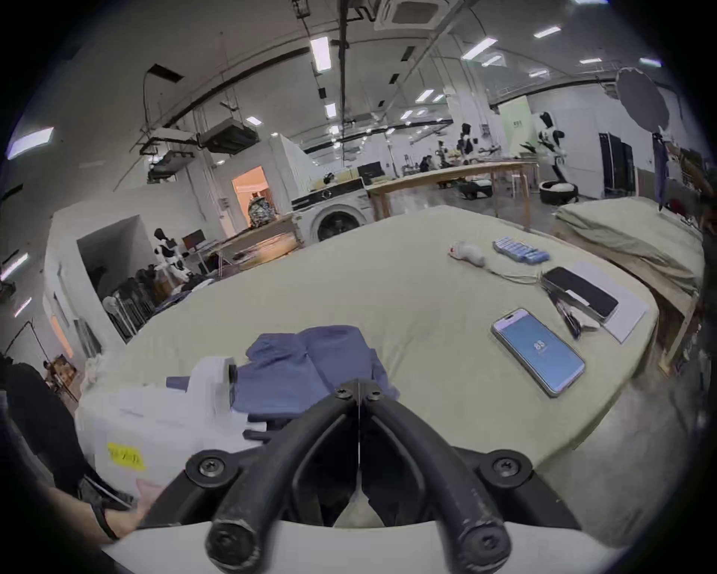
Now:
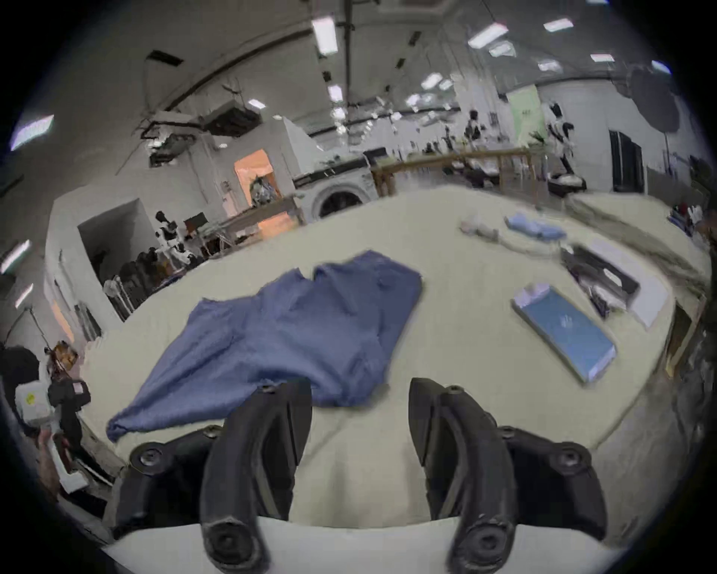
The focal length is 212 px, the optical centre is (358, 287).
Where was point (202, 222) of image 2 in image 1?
[200, 240]
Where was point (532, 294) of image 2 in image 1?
[510, 321]
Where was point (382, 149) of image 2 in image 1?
[377, 163]
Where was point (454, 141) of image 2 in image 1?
[447, 154]
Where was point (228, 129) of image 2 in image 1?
[226, 147]
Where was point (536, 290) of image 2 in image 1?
[514, 317]
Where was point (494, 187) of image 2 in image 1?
[488, 197]
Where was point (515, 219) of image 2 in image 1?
[502, 244]
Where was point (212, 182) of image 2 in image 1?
[210, 199]
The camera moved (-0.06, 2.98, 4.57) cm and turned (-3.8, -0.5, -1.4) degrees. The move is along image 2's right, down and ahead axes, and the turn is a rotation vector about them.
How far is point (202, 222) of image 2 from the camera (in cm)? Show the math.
In image 1: (200, 240)
Lens distortion: too large to triangulate
Depth ≈ 462.1 cm
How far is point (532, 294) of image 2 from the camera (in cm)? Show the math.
In image 1: (510, 321)
Lens distortion: too large to triangulate
Depth ≈ 22.8 cm
